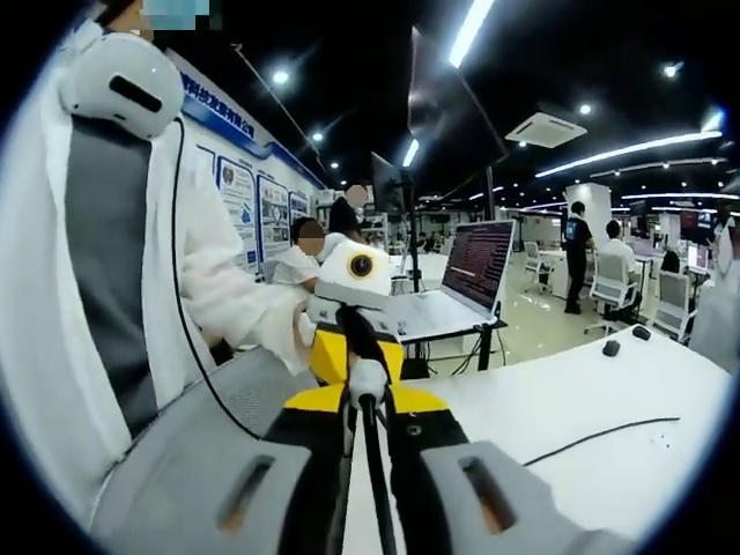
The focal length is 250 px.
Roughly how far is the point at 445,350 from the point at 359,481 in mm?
1904

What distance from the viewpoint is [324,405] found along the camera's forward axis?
8.8 centimetres

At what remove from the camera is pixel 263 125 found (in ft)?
7.904

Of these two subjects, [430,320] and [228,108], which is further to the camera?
[228,108]

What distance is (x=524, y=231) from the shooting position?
15.744 ft

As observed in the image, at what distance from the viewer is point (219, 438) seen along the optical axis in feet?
0.595

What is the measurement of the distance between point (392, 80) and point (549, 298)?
12.827ft

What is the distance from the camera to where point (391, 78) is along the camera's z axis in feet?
6.427

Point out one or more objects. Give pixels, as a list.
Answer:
- cable (376, 487)

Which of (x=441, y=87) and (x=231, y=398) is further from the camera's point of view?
(x=441, y=87)

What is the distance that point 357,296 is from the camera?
25.3 cm

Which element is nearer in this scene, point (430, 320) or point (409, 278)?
point (430, 320)

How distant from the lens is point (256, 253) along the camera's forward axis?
2.362 metres

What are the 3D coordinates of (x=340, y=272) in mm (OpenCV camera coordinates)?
(-30, -7, 247)

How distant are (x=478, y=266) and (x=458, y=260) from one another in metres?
0.131

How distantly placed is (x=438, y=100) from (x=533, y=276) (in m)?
4.427

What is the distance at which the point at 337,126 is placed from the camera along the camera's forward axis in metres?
3.104

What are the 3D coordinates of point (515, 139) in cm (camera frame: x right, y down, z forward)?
(197.3, -191.0, 247.8)
